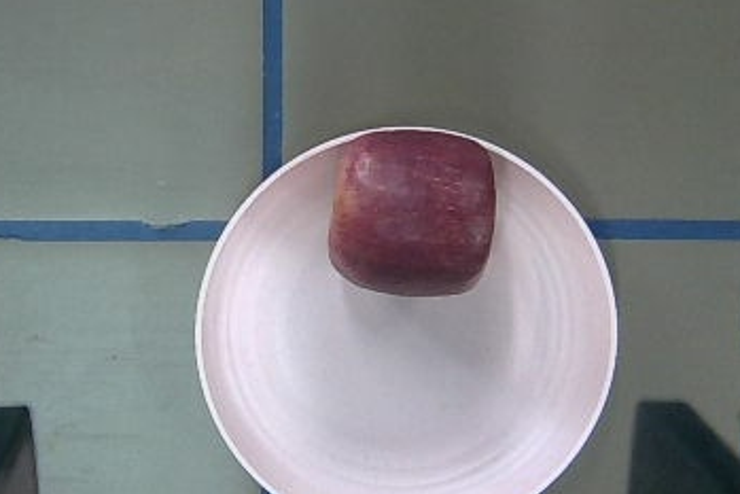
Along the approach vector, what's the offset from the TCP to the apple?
245 millimetres
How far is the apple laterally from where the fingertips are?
right: 46 millimetres
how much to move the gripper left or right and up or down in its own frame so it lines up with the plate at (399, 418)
right: 50 millimetres, down: 138 millimetres
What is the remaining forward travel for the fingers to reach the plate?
305 millimetres
